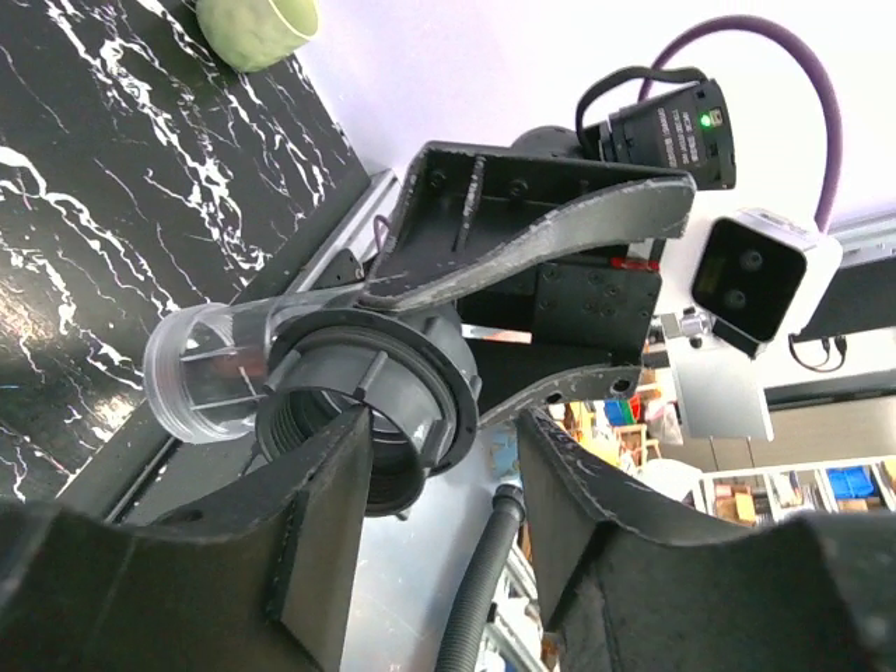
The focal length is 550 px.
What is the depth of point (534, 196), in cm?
20.1
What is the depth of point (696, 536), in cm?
6.2
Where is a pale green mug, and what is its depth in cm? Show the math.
Location: (254, 34)
Edge pixels: (206, 36), (312, 36)
Size in the image = 312 − 206 = 106 px
Physical size ≈ 10.0 cm
Distance = focal length × physical size / size in the image = 550 × 10.0 / 106 = 51.9 cm
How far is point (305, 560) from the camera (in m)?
0.081
